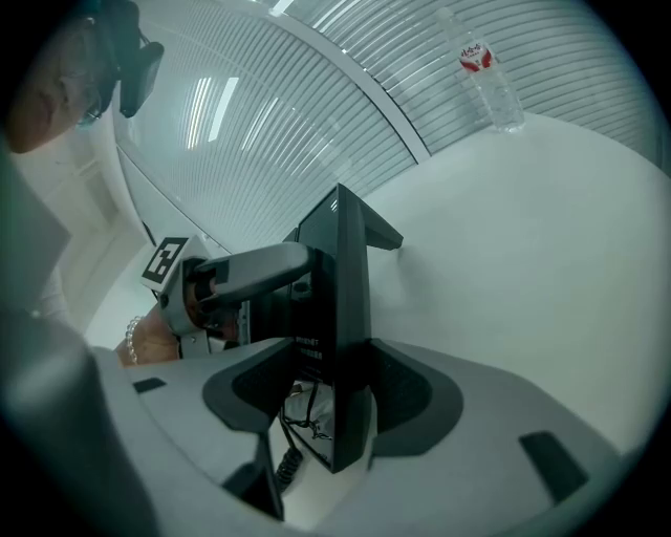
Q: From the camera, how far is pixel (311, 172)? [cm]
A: 44 centimeters
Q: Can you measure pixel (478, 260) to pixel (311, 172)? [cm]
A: 48 centimeters
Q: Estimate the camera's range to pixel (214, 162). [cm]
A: 47 centimeters
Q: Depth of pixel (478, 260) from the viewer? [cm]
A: 12 centimeters
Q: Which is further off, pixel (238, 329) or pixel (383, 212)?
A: pixel (383, 212)
